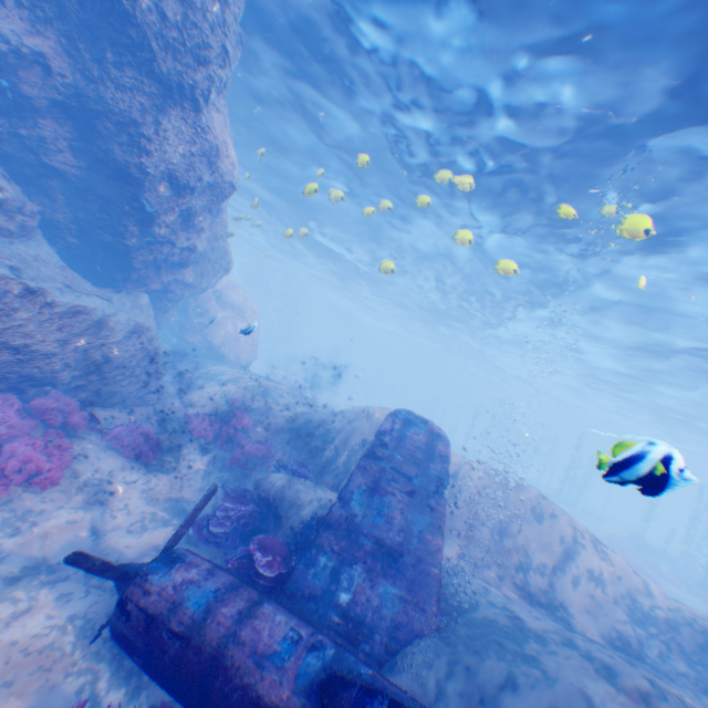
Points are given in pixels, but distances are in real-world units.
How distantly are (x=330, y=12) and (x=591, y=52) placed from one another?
6.51 m

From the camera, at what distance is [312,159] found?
56.2 feet

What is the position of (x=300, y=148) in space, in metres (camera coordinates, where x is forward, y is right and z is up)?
(16.62, -2.52, 9.64)

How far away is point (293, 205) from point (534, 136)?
17015 mm

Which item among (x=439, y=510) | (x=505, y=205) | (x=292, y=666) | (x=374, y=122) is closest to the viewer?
(x=292, y=666)

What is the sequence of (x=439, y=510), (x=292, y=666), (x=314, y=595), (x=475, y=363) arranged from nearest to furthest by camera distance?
1. (x=292, y=666)
2. (x=314, y=595)
3. (x=439, y=510)
4. (x=475, y=363)

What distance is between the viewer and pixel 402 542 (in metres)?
7.06

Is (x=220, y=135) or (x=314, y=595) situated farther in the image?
(x=220, y=135)

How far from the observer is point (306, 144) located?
52.5 ft

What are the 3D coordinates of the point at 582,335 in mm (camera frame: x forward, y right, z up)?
(24219, 15629, 1249)

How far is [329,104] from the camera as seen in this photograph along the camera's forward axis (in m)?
12.8

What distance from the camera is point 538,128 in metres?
10.0

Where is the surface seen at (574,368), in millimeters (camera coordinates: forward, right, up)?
(33500, 20885, -1413)

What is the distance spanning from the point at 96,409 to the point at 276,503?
6548mm

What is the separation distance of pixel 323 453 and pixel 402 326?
42.8 m

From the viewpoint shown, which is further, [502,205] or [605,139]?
[502,205]

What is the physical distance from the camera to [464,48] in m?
8.73

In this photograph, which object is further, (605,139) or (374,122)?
(374,122)

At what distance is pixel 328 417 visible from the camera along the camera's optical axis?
13.6 meters

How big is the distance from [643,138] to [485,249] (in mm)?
9338

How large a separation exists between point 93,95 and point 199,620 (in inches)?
442

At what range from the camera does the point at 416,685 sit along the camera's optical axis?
5.14 m

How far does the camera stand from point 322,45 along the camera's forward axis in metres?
10.5
